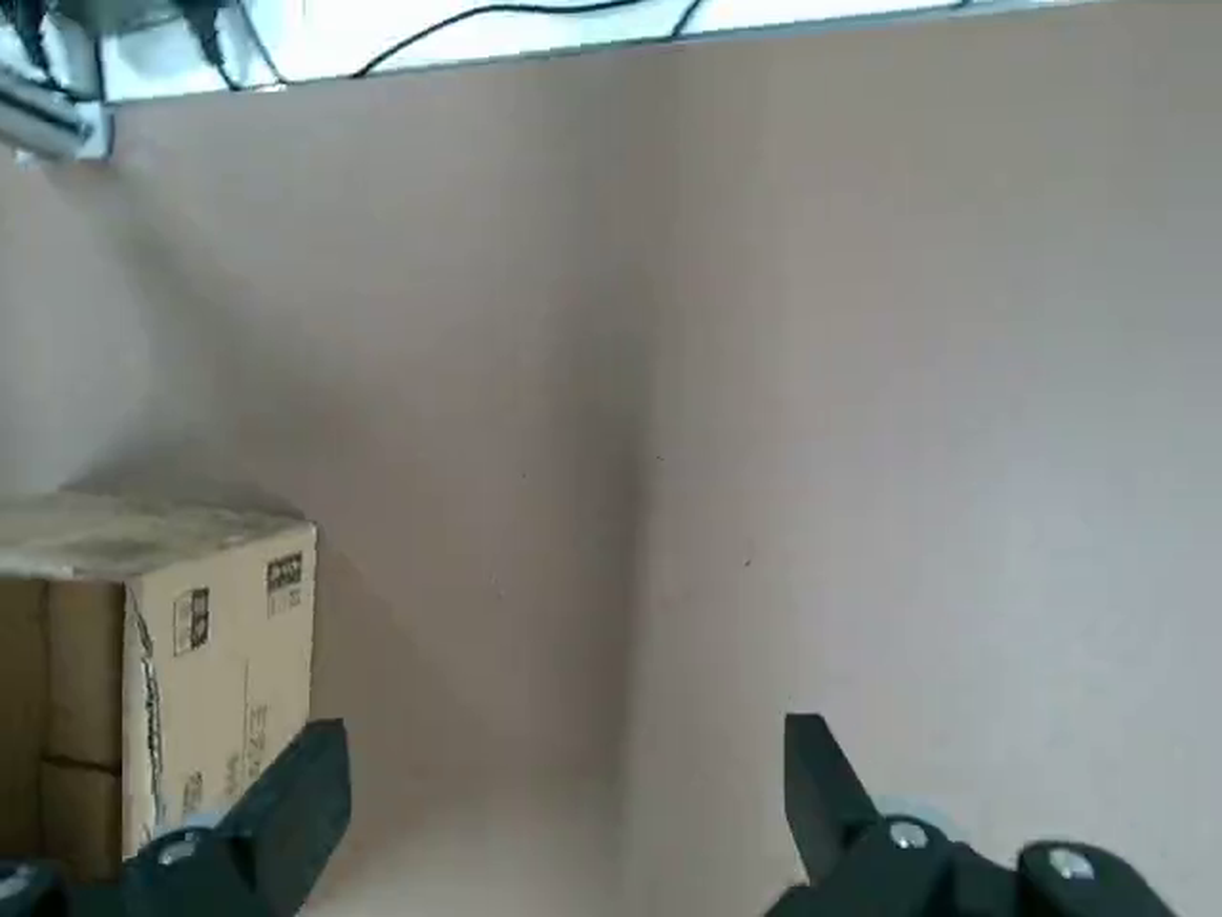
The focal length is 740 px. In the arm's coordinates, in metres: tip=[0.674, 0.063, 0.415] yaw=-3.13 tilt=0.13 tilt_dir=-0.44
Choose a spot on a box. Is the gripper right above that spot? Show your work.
Box: pixel (159, 619)
Where the gripper would land: (666, 502)
Error right in the picture ≈ -0.276 m
Error up in the picture ≈ -0.046 m
Picture right, in the arm's axes = (cos(yaw), sin(yaw)) = (cos(-3.13), sin(-3.13)) = (-1.000, -0.012)
Picture up, in the arm's axes = (-sin(yaw), cos(yaw)) = (0.012, -1.000)
Move = error right × picture right + error up × picture up = -0.276 × (-1.000, -0.012) + (-0.046) × (0.012, -1.000) = (0.275, 0.049) m
Target = tip + move = (0.674, 0.063) + (0.275, 0.049) = (0.949, 0.112) m
Length of the move = √(0.275² + 0.049²) = 0.279 m
Lined up (within 0.02 m)? 0.279 ≥ 0.02, so no
